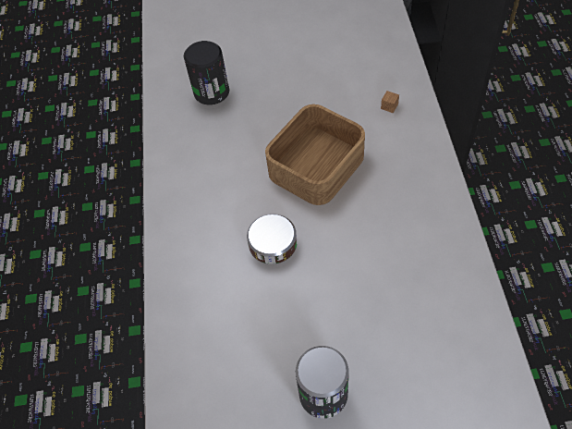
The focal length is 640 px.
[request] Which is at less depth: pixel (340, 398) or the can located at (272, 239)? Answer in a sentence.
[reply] It looks like pixel (340, 398) is nearer.
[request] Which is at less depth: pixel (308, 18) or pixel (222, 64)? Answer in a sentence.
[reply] It looks like pixel (222, 64) is nearer.
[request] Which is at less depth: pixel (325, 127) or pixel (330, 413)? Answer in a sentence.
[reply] It looks like pixel (330, 413) is nearer.
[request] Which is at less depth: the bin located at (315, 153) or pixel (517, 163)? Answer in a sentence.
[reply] It looks like the bin located at (315, 153) is nearer.
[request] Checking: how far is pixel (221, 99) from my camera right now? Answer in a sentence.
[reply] It's 1.31 m away.
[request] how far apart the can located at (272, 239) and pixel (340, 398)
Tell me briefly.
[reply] ~0.31 m
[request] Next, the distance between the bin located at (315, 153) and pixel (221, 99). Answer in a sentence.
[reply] My estimate is 0.24 m.
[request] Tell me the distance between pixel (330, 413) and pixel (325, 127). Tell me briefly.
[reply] About 0.55 m, straight-line.
